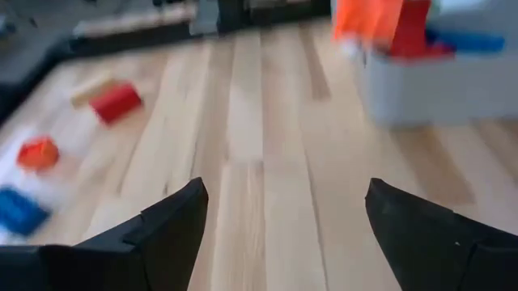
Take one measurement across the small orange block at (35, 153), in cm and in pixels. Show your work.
Real span ≈ 4.0 cm
Opposite edges: (31, 139), (41, 169)
Apparent span = √((41 − 31)² + (169 − 139)²) = 32 px
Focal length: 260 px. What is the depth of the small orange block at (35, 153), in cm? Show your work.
Distance = focal length × real span ÷ apparent span = 260 × 4.0 ÷ 32 = 32.5 cm
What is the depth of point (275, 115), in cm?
31.8
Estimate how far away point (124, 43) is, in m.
0.495
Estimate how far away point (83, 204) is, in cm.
27.4
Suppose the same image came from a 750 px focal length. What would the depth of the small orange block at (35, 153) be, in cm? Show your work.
Distance = focal length × real span ÷ apparent span = 750 × 4.0 ÷ 32 = 93.8 cm
